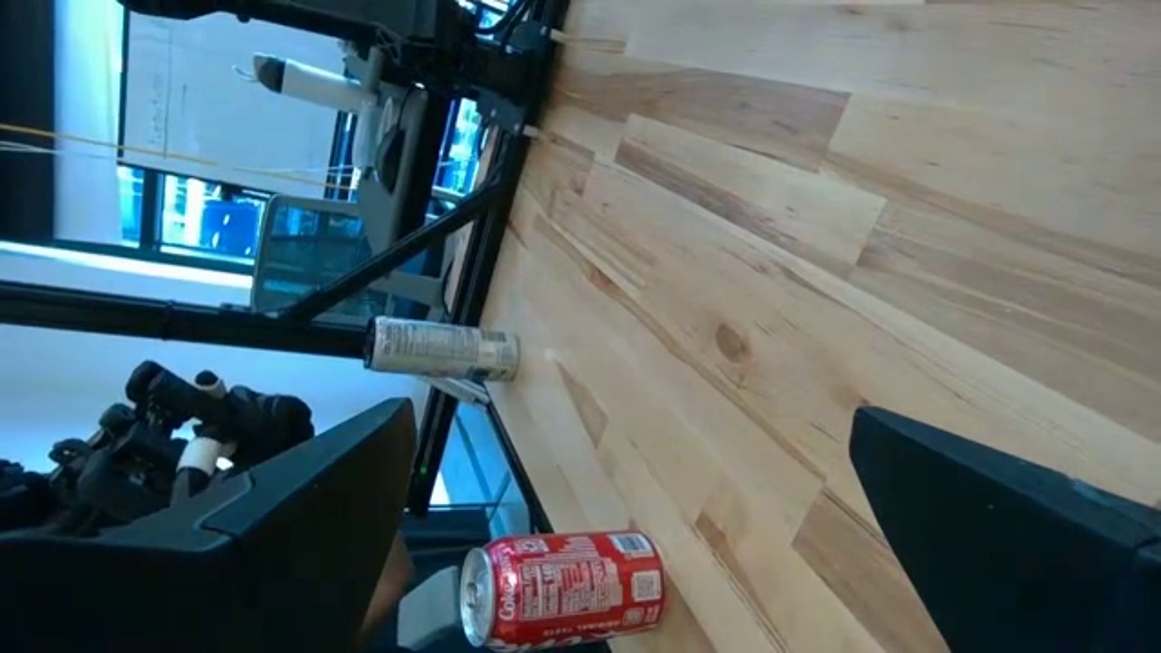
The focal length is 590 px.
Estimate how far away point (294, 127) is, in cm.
260.4
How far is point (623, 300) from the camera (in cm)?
48.3
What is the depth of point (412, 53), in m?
0.614
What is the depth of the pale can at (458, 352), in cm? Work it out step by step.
Real span ≈ 15.9 cm
Edge pixels: (367, 342), (517, 359)
Apparent span = √((517 - 367)² + (359 - 342)²) = 151 px
Depth = focal length · real span / apparent span = 590 · 15.9 / 151 = 62.1 cm
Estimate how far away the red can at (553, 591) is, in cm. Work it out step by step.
Real span ≈ 13.0 cm
Edge pixels: (459, 597), (662, 585)
Apparent span = √((662 - 459)² + (597 - 585)²) = 203 px
Depth = focal length · real span / apparent span = 590 · 13.0 / 203 = 37.8 cm
